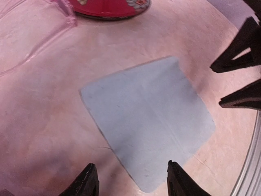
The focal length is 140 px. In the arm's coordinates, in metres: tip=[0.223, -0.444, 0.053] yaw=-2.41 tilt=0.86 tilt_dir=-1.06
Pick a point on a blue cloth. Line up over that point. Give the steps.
Blue cloth: pixel (147, 122)
Spot straight below the gripper: (121, 165)
Offset right in the picture: about 0.028 m
Offset up in the picture: about 0.045 m
Picture right, in the arm's axes = (cos(yaw), sin(yaw)) = (cos(-2.41), sin(-2.41)) = (-0.744, -0.668)
Picture up, in the arm's axes = (-sin(yaw), cos(yaw)) = (0.668, -0.744)
Move = offset right * picture right + offset up * picture up = 0.028 * (-0.744, -0.668) + 0.045 * (0.668, -0.744) = (0.009, -0.052) m
New position = tip + move = (0.223, -0.444) + (0.009, -0.052) = (0.232, -0.496) m
Length of the move = sqrt(0.009^2 + (-0.052)^2) = 0.053 m
Lined up to begin with (within 0.02 m)? 0.053 >= 0.02, so no
